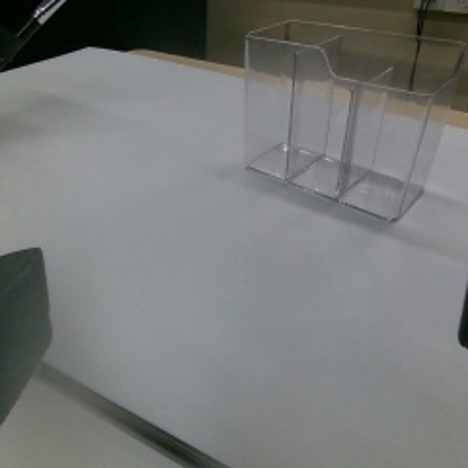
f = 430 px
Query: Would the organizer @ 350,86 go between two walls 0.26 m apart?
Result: Yes
